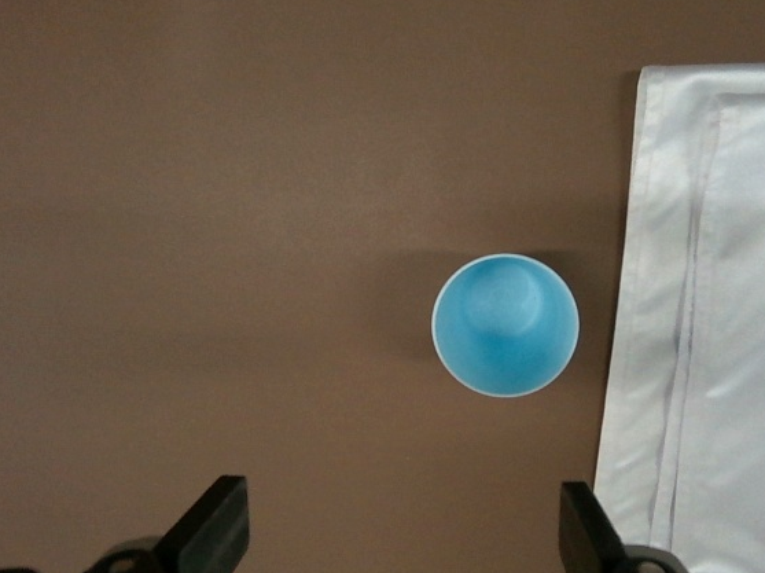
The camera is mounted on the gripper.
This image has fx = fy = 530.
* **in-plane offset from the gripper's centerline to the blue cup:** Right: 5.6cm, then up: 3.3cm.
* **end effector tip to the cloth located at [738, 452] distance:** 28.9cm.
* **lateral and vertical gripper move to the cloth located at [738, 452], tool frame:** Right: 21.2cm, then down: 5.5cm.
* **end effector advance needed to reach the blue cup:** 19.9cm.
